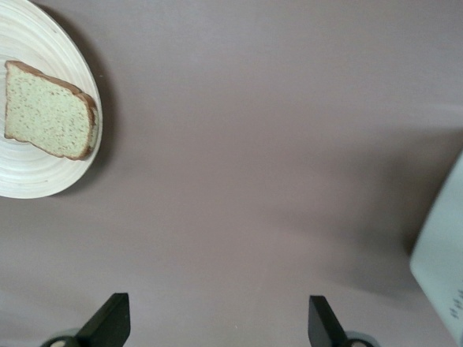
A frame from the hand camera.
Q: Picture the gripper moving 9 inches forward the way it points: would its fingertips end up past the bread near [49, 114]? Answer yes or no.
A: No
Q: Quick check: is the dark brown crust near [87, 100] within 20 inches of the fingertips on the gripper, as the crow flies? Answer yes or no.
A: Yes
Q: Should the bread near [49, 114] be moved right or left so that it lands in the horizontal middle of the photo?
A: right
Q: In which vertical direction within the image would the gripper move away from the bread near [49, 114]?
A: down
